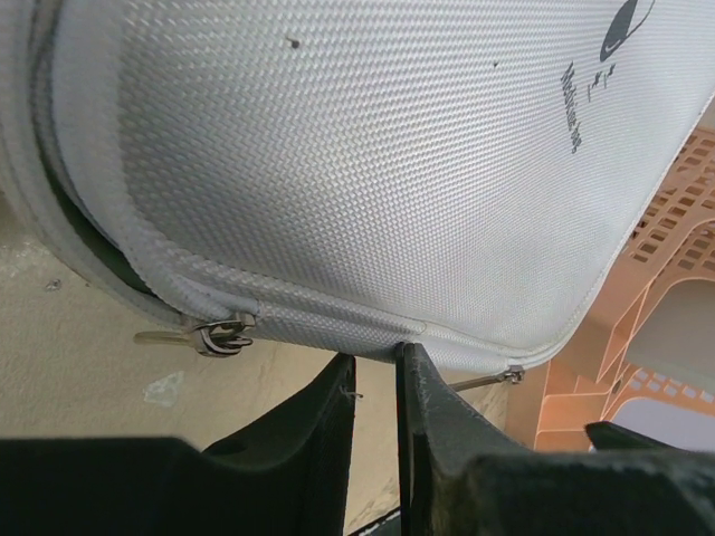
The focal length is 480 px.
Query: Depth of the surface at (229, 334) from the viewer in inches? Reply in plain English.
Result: 4 inches.
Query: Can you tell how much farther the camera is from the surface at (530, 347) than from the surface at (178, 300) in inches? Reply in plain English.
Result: Estimated 5 inches.
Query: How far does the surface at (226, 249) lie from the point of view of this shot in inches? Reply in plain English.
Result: Roughly 4 inches.
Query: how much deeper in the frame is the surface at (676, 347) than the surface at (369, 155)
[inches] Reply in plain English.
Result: By about 13 inches.
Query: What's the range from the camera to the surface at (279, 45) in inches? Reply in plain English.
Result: 4 inches.
